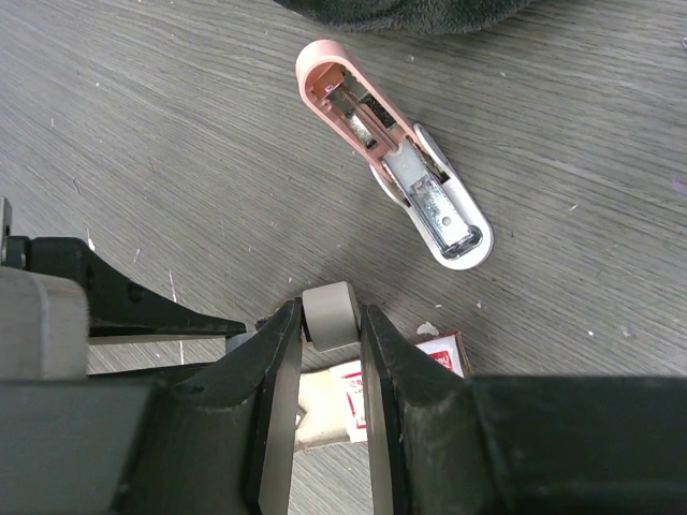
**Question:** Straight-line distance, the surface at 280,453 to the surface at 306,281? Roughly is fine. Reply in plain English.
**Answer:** Roughly 15 cm in a straight line.

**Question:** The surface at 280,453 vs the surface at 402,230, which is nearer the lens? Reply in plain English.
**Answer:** The closer one is the surface at 280,453.

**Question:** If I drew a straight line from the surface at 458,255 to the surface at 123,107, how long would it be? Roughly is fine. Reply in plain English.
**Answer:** ~27 cm

